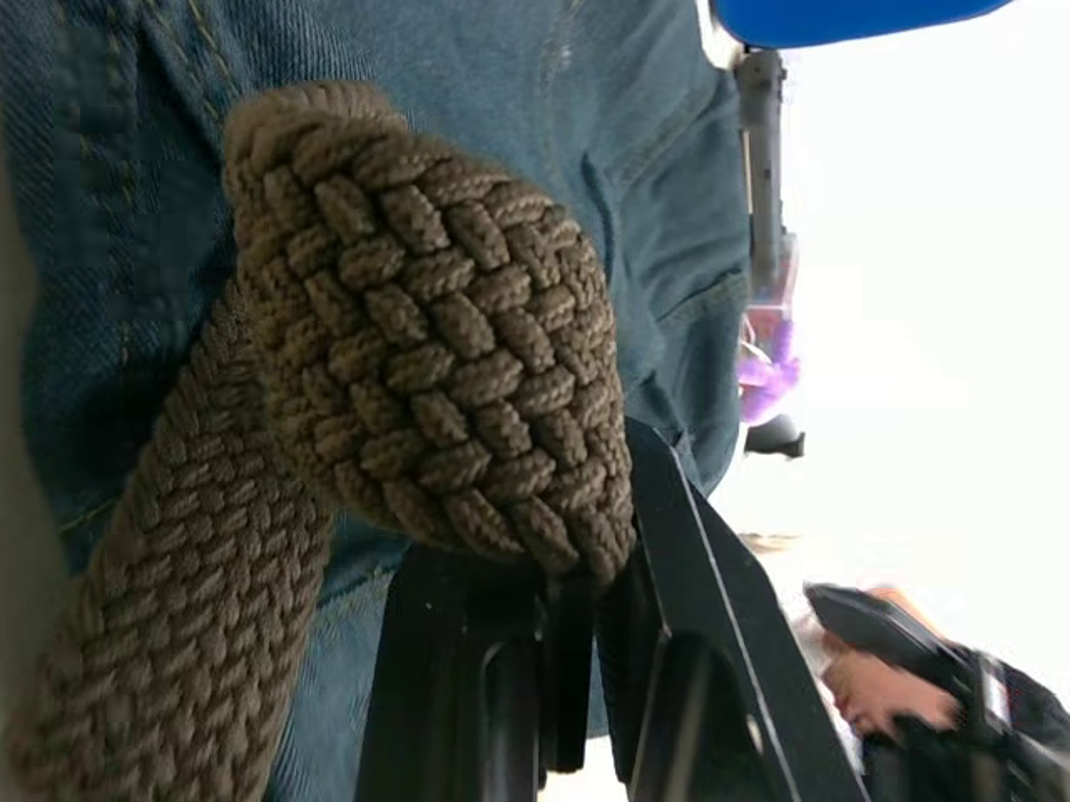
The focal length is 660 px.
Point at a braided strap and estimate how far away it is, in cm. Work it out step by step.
Location: (428, 299)
Edges: (260, 359), (610, 313)
Apparent size = √((610 − 260)² + (359 − 313)²) = 353 px
Real size ≈ 3.3 cm
Distance = focal length × real size ÷ apparent size = 660 × 3.3 ÷ 353 = 6.2 cm
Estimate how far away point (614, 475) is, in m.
0.06
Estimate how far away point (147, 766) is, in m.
0.08
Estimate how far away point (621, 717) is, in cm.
6.4
